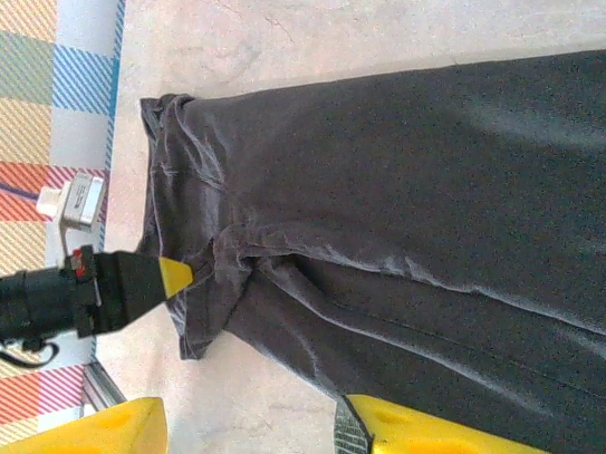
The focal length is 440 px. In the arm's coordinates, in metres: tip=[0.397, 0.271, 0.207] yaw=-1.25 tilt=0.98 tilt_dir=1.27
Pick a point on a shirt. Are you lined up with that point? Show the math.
Shirt: at (394, 197)
Going straight down, the gripper lands at: (550, 331)
Offset right in the picture ≈ -0.082 m
Offset up in the picture ≈ 0.078 m
Picture right, in the arm's axes = (cos(yaw), sin(yaw)) = (cos(-1.25), sin(-1.25)) = (0.315, -0.949)
Picture up, in the arm's axes = (-sin(yaw), cos(yaw)) = (0.949, 0.315)
Move = offset right × picture right + offset up × picture up = -0.082 × (0.315, -0.949) + 0.078 × (0.949, 0.315) = (0.048, 0.102) m
Target = tip + move = (0.397, 0.271) + (0.048, 0.102) = (0.445, 0.373) m
Distance to move = √(0.048² + 0.102²) = 0.113 m
Lined up (within 0.02 m)? 0.113 ≥ 0.02, so no
